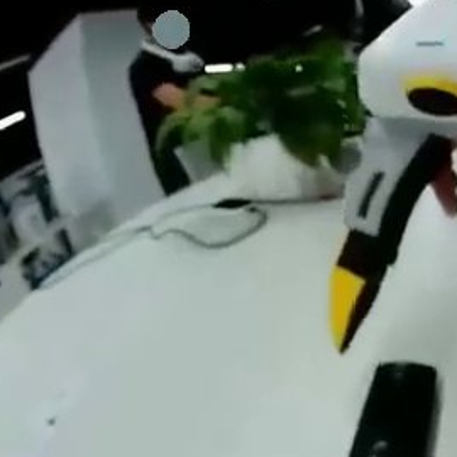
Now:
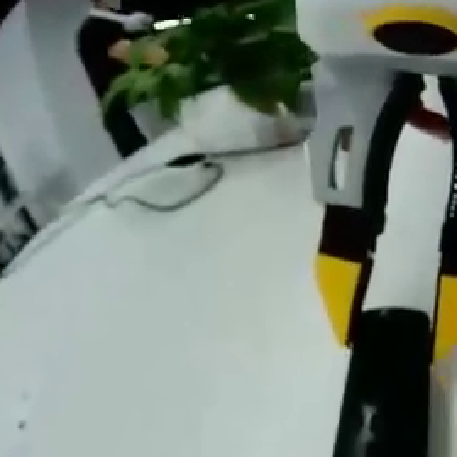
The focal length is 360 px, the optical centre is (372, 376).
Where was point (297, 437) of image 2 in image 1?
[323, 455]
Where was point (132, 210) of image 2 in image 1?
[177, 243]
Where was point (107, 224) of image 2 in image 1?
[151, 252]
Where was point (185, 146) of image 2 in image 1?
[230, 190]
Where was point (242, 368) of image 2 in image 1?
[276, 391]
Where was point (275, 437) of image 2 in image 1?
[302, 454]
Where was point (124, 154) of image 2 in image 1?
[168, 192]
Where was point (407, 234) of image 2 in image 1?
[437, 284]
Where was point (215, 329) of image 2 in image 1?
[253, 355]
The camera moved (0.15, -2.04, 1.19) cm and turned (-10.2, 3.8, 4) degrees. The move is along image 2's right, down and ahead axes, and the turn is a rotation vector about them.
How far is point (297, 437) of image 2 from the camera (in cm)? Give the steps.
In image 1: (323, 455)
Lens distortion: small
With the camera's turn undone = (323, 455) rotated by (10.2, -3.8, -4) degrees = (303, 394)
Parallax in y = 394 - 437 = -43 px
Pixels from centre = 394 - 376 = 18 px
Depth = (focal length * move down - pixels from centre * move ahead) / parallax = (360 * (-2.04) - 18 * 1.19) / (-43) = (-734.4 - 21.42) / (-43) = -755.82 / (-43) = 17.6 cm
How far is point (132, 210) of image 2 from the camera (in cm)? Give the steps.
In image 1: (177, 243)
Lens distortion: too large to triangulate
Depth: about 41.6 cm
